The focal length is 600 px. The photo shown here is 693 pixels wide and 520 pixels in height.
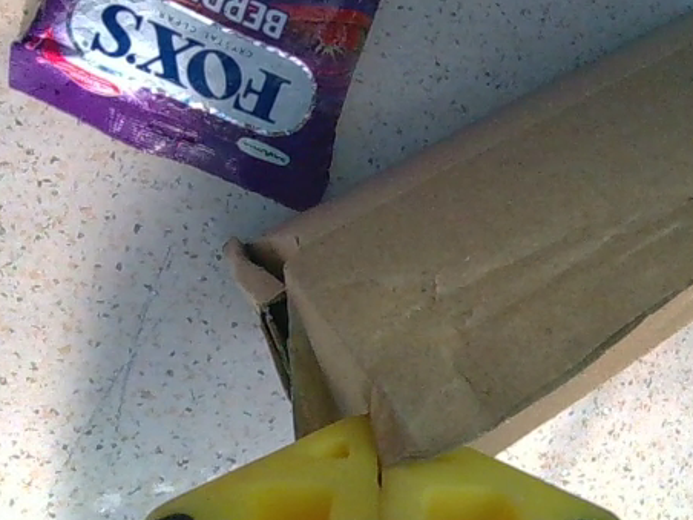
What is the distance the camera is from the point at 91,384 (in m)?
0.27

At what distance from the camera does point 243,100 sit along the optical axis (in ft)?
0.79

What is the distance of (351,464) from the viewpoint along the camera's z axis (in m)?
0.08

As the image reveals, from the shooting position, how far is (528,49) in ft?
0.96

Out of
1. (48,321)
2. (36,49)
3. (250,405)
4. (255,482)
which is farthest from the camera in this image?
(250,405)

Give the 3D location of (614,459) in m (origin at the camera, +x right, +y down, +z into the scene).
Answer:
(0.153, 0.114, 0.337)

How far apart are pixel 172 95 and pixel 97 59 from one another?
3.0cm

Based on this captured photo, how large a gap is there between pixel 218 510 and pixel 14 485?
0.833 feet

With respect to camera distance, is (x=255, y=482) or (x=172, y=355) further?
(x=172, y=355)

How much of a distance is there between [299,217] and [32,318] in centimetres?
12.3

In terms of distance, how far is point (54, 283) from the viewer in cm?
26.2

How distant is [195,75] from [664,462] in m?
0.33

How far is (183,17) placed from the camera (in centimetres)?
22.9

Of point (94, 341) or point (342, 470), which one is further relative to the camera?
point (94, 341)

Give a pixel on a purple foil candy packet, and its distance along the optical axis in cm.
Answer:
[212, 22], 23.2 cm

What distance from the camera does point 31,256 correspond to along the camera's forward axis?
0.26 m

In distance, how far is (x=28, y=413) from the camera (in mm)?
268

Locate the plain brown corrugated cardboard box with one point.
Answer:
(572, 252)

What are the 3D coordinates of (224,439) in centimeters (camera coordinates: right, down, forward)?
(-5.7, 8.5, 28.8)
